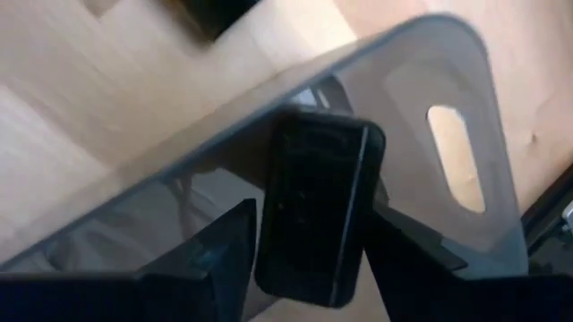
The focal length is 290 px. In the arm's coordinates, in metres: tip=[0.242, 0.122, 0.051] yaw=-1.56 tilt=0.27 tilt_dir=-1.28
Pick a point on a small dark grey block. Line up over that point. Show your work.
Small dark grey block: pixel (319, 206)
Going straight down, the gripper lands at: (314, 207)
Gap right in the image ≈ -0.007 m
Gap up in the image ≈ 0.010 m
Image right, in the arm's axes = (cos(yaw), sin(yaw)) = (cos(-1.56), sin(-1.56)) = (0.011, -1.000)
Image up, in the arm's axes = (-sin(yaw), cos(yaw)) = (1.000, 0.011)
Move = gap right * image right + gap up * image up = -0.007 * (0.011, -1.000) + 0.010 * (1.000, 0.011) = (0.010, 0.007) m
New position = tip + move = (0.242, 0.122) + (0.010, 0.007) = (0.252, 0.129) m
Length of the move = sqrt(0.010^2 + 0.007^2) = 0.012 m
Lined up before the move (within 0.02 m)? 0.012 < 0.02, so yes
